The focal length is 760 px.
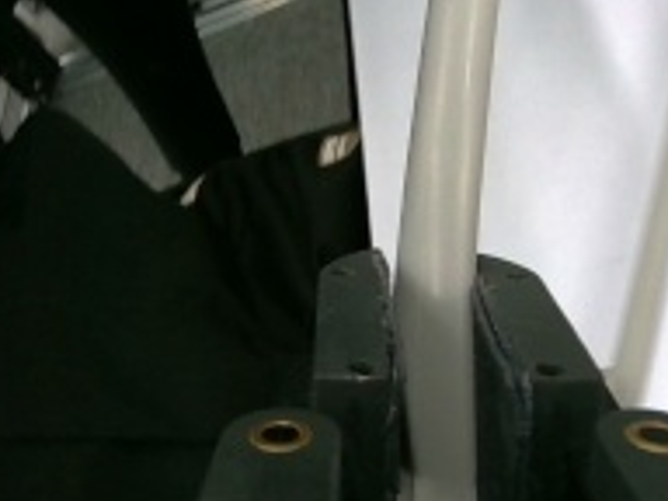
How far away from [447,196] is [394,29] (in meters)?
0.224

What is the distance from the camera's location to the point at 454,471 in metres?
0.085

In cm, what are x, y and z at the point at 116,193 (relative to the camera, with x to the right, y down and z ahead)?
(-9.9, -2.6, 35.1)

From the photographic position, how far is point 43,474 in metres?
0.274

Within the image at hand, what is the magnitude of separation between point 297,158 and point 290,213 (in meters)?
0.042

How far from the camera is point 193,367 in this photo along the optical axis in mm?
304

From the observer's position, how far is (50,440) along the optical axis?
0.280 meters

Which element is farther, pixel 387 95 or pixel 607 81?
pixel 387 95

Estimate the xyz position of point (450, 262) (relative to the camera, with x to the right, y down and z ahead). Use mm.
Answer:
(13, 1, 87)

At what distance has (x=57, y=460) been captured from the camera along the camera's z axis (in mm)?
276

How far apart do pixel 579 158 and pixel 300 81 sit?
1086 millimetres

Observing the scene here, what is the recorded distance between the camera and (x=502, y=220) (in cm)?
23.3

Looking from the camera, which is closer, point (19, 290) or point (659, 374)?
point (659, 374)

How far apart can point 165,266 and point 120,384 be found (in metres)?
0.060

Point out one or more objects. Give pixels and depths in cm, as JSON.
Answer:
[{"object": "bar", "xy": [447, 203], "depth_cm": 8.7}]

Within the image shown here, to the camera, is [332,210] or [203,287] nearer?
[203,287]

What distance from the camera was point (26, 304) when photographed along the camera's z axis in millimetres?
316

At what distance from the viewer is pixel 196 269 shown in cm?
33.8
